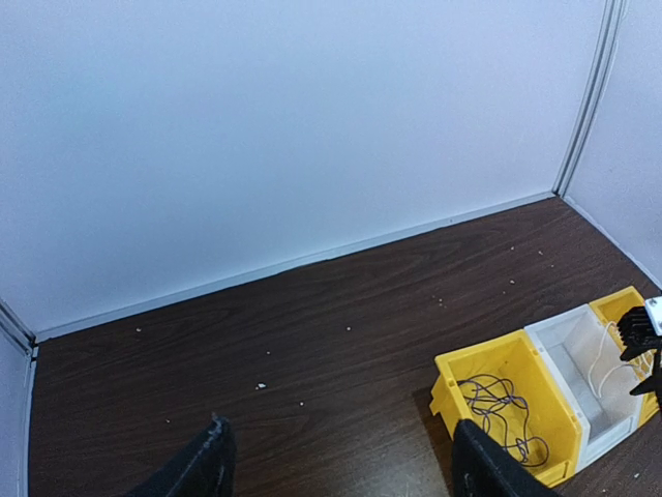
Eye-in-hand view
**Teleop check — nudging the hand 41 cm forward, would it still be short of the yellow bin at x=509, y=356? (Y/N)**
N.

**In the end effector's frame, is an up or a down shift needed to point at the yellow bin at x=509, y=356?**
Down.

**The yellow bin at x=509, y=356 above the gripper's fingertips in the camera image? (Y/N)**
Y.

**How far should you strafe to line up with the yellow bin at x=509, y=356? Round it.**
Right 20 cm.

